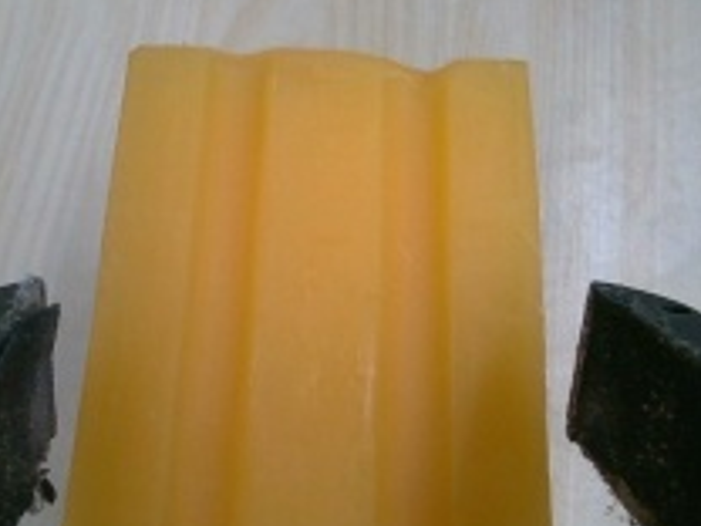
depth to point (409, 493) (inches): 4.2
block position in the image: (311, 382)
depth of point (588, 207) (inches): 8.8
